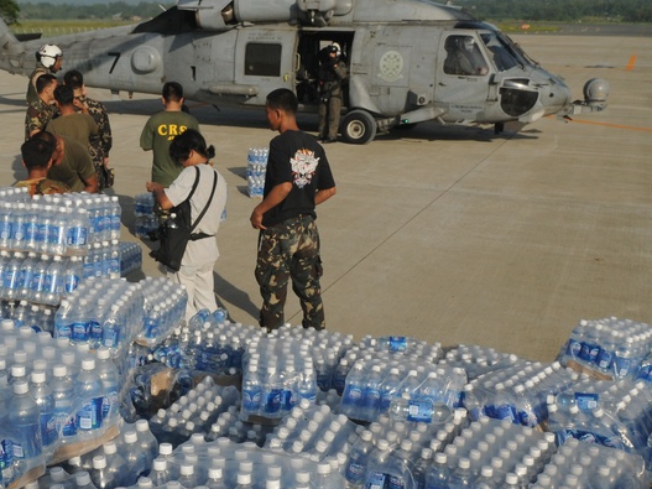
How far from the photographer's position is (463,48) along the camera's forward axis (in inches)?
685

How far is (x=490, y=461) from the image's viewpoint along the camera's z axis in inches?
172

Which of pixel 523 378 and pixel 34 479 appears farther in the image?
pixel 523 378

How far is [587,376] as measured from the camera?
20.6 ft

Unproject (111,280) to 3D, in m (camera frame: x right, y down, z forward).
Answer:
(-1.66, 0.27, 6.07)

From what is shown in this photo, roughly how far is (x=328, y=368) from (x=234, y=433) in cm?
114

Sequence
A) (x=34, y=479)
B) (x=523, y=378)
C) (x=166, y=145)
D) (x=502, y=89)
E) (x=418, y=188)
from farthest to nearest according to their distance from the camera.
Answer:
1. (x=502, y=89)
2. (x=418, y=188)
3. (x=166, y=145)
4. (x=523, y=378)
5. (x=34, y=479)

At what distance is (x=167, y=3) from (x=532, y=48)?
39.3 metres

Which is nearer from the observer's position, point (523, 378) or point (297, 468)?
point (297, 468)

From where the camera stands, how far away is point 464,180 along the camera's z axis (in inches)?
619

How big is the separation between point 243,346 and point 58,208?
1.88 metres

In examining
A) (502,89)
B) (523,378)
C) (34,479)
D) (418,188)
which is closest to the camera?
(34,479)

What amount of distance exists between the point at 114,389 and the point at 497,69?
15.1 metres

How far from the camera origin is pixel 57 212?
6.21 metres

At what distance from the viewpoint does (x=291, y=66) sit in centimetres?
1818

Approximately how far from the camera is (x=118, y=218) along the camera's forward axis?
7149 millimetres

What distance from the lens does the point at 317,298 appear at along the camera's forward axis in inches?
296

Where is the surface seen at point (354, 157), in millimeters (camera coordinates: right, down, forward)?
(556, -1800, 17237)

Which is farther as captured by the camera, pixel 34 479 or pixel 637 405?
pixel 637 405

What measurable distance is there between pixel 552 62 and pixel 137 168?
33254 mm

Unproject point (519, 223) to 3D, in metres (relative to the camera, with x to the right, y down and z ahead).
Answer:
(2.90, -0.30, 12.84)

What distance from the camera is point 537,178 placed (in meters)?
16.1

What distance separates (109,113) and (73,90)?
555 inches
